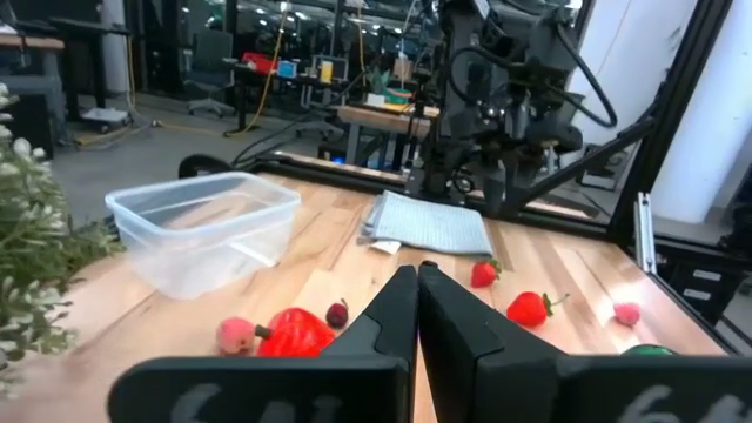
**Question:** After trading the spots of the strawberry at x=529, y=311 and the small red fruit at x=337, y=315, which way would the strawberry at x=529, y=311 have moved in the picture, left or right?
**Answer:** left

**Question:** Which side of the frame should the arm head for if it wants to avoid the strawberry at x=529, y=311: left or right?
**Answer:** left

